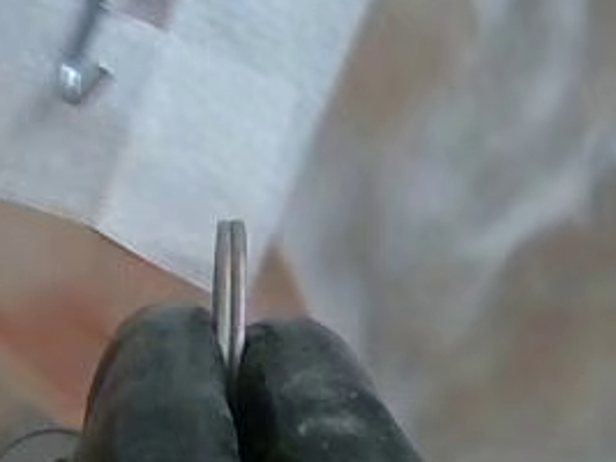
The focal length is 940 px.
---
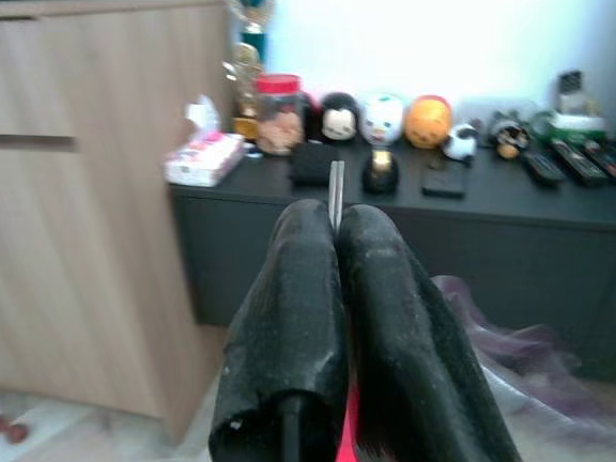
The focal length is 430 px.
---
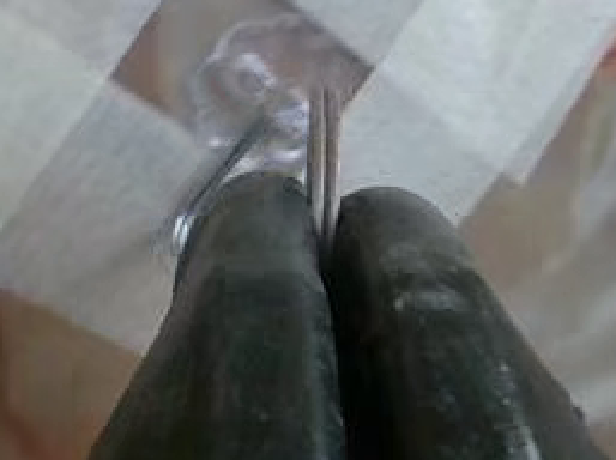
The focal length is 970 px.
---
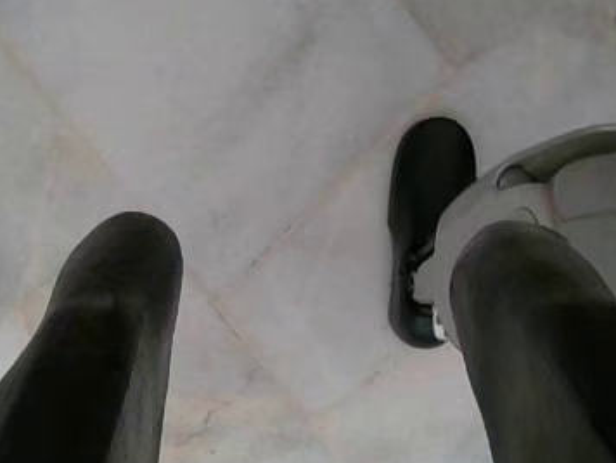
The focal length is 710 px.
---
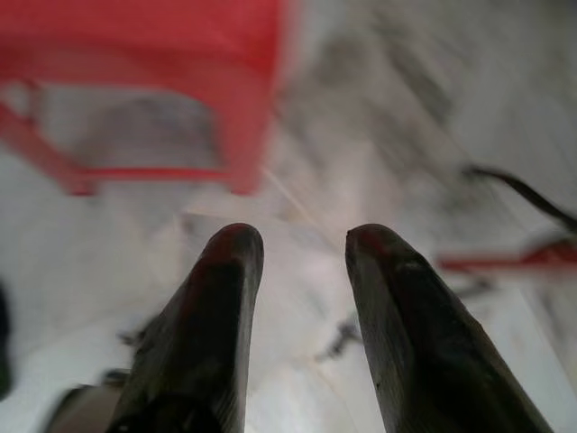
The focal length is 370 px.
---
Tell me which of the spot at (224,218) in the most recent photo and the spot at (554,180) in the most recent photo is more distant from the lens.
The spot at (554,180) in the most recent photo sits farther back.
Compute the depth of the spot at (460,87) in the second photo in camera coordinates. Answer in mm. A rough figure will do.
I'd say 1022mm.
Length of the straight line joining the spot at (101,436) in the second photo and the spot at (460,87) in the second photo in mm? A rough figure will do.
The distance is about 1181mm.
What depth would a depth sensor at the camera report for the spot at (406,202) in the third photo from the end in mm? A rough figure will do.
The spot at (406,202) in the third photo from the end sits about 94mm away.
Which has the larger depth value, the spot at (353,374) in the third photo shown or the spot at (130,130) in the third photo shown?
The spot at (130,130) in the third photo shown is more distant.
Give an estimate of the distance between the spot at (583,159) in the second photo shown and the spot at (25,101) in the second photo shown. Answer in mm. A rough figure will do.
Estimated: 996mm.
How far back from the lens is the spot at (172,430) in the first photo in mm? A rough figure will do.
Close to 67mm.
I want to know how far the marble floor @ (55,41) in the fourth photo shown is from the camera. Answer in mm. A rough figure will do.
Estimated at 615mm.
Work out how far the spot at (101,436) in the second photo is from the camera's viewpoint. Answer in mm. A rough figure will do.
About 999mm from the camera.
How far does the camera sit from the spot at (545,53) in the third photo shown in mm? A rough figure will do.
156mm.
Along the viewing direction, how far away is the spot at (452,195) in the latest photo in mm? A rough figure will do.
Maybe 804mm.
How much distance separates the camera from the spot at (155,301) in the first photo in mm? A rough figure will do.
168mm from the camera.
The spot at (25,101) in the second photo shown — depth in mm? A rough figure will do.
Around 596mm.
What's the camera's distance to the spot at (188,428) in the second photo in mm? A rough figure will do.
Somewhere near 1011mm.
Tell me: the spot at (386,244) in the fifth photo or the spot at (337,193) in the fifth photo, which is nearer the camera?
The spot at (386,244) in the fifth photo.
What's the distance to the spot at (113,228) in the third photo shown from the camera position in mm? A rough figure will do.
It's roughly 138mm from the lens.
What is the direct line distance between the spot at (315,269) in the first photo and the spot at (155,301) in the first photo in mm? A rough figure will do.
It's about 33mm.
